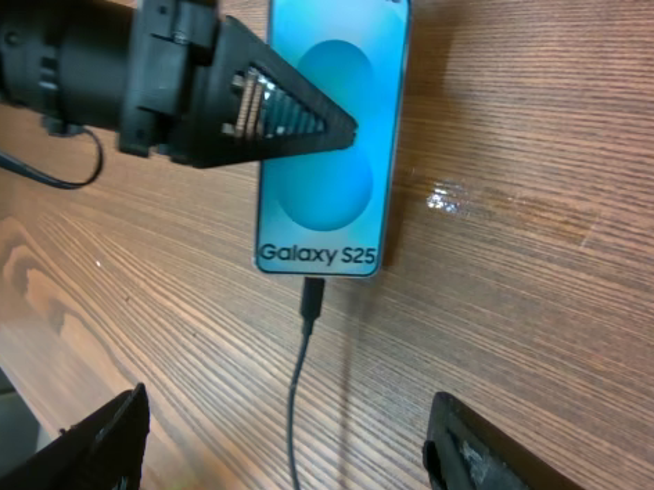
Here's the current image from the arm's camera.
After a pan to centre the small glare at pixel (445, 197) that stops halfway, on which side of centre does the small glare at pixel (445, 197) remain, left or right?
right
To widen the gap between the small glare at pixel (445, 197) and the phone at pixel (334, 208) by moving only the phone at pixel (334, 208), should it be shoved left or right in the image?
left
